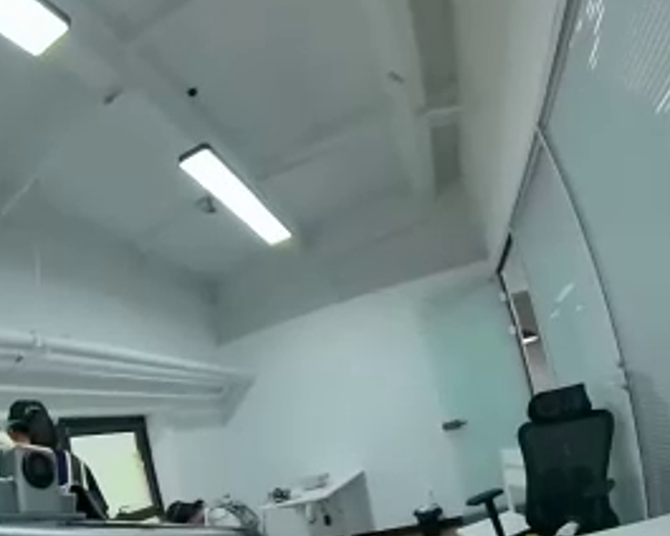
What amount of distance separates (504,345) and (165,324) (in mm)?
3173

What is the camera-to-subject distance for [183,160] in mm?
2163

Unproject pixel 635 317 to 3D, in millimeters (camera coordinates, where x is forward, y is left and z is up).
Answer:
(1220, -1113, -98)

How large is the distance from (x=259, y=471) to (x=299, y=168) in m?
2.926

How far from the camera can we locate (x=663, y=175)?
3.153ft

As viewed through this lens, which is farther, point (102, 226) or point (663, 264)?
point (102, 226)

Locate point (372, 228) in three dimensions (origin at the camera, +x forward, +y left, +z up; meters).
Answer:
(4.156, -0.388, 0.412)

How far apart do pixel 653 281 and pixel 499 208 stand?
184.7 centimetres

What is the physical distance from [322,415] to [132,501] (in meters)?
1.931

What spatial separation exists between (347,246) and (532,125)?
2516 millimetres

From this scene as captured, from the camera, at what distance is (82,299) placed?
270.5 cm

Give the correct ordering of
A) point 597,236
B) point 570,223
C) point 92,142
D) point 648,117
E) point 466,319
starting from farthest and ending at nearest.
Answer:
point 466,319, point 92,142, point 570,223, point 597,236, point 648,117

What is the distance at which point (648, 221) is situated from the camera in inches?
42.38

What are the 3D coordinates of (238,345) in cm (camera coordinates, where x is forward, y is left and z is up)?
(412.4, 105.7, -79.7)

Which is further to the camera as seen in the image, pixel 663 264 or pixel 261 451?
pixel 261 451

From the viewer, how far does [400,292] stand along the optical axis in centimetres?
381.2

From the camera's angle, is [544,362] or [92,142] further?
[544,362]

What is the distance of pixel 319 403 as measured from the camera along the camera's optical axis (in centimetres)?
361.4

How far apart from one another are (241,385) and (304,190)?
206.4 cm

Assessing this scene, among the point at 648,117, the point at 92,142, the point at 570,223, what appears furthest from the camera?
the point at 92,142

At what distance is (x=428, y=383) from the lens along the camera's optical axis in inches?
133.80

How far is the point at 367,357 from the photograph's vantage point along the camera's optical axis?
365.4 cm

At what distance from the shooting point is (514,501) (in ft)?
5.823
